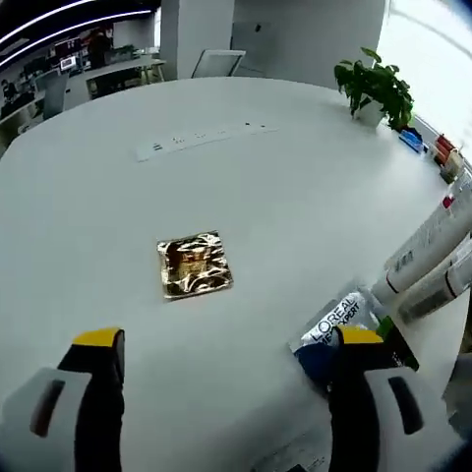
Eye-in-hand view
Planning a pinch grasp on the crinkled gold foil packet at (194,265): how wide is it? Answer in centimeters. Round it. 6 centimeters
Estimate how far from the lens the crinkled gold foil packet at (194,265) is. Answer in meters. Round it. 0.20 meters
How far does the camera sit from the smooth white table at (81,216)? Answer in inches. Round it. 9 inches
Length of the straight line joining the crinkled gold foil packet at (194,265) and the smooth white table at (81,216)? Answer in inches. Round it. 6 inches
